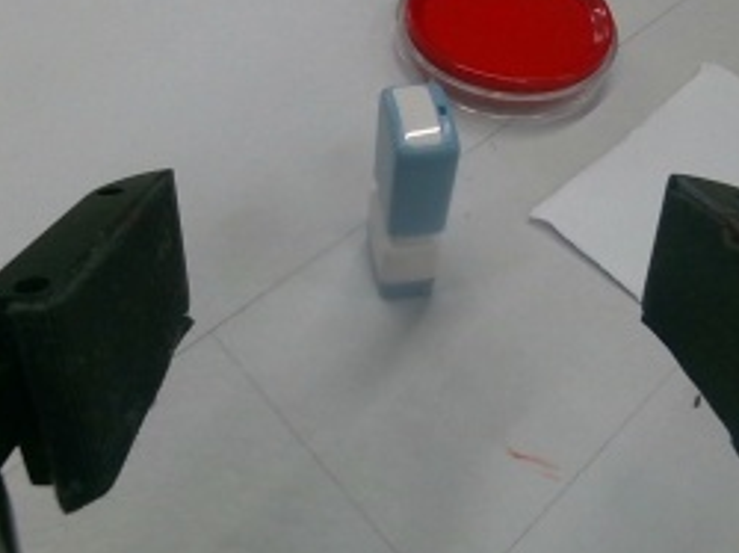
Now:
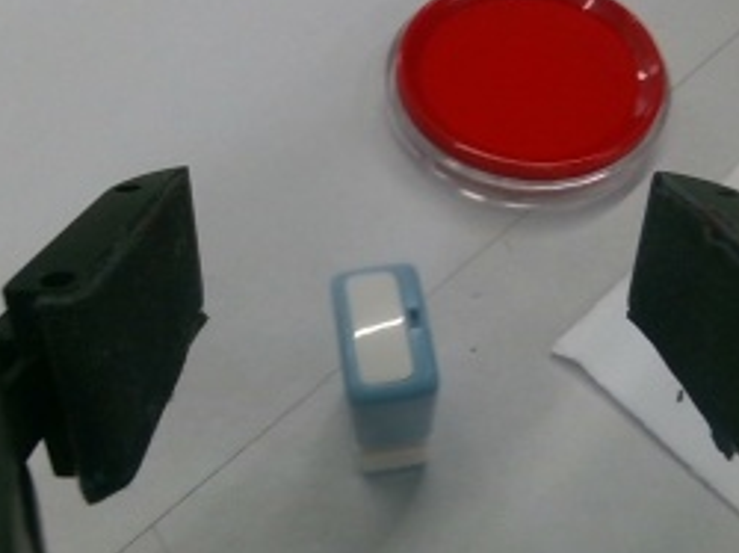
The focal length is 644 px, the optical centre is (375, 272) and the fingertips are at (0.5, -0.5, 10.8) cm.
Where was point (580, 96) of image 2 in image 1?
[549, 37]
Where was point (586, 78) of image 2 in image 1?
[553, 25]
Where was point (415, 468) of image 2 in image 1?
[425, 289]
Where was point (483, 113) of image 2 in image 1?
[474, 47]
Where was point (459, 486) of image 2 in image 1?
[458, 307]
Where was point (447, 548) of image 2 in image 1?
[450, 348]
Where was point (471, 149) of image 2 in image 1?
[466, 68]
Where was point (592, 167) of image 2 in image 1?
[559, 86]
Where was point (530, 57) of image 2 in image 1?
[509, 10]
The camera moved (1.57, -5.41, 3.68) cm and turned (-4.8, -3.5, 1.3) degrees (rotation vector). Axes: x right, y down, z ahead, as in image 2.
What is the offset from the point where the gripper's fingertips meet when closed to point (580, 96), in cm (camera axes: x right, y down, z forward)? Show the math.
Match in image 1: (549, 37)
Lens distortion: small
Without the rotation = (549, 37) rotated by (4.8, 3.5, -1.3) degrees = (593, -36)
Disparity in y = -36 - 96 = -132 px
Pixels from centre = -36 - 272 = -308 px
Depth = (focal length × move down - pixels from centre × move ahead) / disparity = (644 × (-5.41) - (-308) × 3.68) / (-132) = (-3484.04 - (-1133.44)) / (-132) = -2350.6 / (-132) = 17.8 cm
Right of the camera = (x - centre x) × depth / focal length = (580 - 375) × 17.8 / 644 = 5.7 cm
Down from the camera = (y - centre y) × depth / focal length = (96 - 272) × 17.8 / 644 = -4.9 cm
Offset = (right, down, depth) - fingertips = (5.7, -4.9, 17.8) - (0.5, -0.5, 10.8) = (5.2, -4.4, 7.0) cm
Would the fingertips close on that exact spot? no
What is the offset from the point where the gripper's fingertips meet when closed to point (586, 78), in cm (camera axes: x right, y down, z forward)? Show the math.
Match in image 1: (553, 25)
Lens distortion: small
Without the rotation = (553, 25) rotated by (4.8, 3.5, -1.3) degrees = (597, -49)
Disparity in y = -49 - 78 = -127 px
Pixels from centre = -49 - 272 = -321 px
Depth = (focal length × move down - pixels from centre × move ahead) / disparity = (644 × (-5.41) - (-321) × 3.68) / (-127) = (-3484.04 - (-1181.28)) / (-127) = -2302.76 / (-127) = 18.1 cm
Right of the camera = (x - centre x) × depth / focal length = (586 - 375) × 18.1 / 644 = 5.9 cm
Down from the camera = (y - centre y) × depth / focal length = (78 - 272) × 18.1 / 644 = -5.5 cm
Offset = (right, down, depth) - fingertips = (5.9, -5.5, 18.1) - (0.5, -0.5, 10.8) = (5.4, -5.0, 7.3) cm
Would the fingertips close on that exact spot? no
